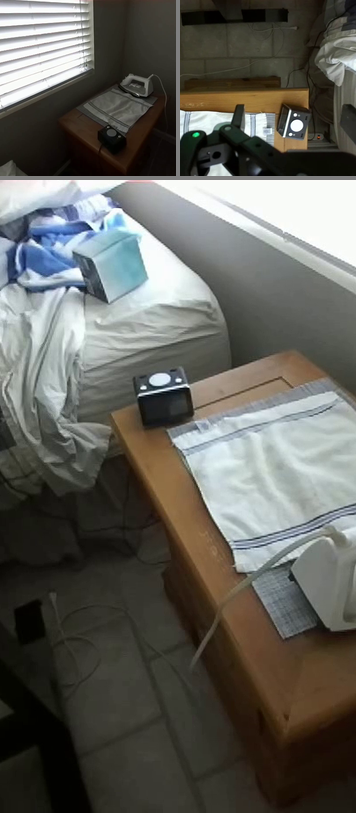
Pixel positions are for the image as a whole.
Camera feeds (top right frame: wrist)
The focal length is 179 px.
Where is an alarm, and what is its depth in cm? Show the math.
Location: (297, 125)
Edges: (290, 138), (297, 106)
Apparent size = sqrt((297 - 290)**2 + (138 - 106)**2) = 33 px
True size ~ 10.5 cm
Depth = focal length * true size / apparent size = 179 * 10.5 / 33 = 57.0 cm
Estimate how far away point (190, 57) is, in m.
1.229
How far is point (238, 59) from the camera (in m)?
1.247
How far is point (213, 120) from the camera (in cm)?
62.1
